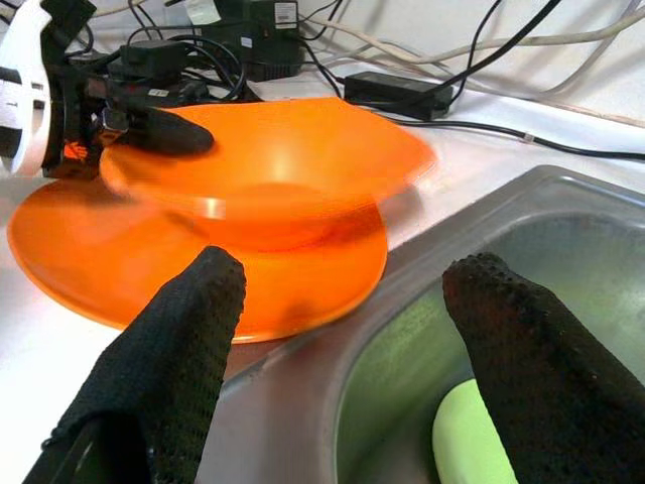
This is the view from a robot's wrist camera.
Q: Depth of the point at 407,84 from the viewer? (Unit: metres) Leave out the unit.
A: 0.495
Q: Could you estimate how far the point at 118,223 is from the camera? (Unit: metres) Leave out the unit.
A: 0.258
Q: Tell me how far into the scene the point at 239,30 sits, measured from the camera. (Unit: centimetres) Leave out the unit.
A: 58.8
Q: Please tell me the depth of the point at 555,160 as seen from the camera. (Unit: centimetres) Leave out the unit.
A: 39.3
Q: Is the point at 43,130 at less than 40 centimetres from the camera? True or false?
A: True
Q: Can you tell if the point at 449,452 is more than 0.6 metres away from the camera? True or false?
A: False
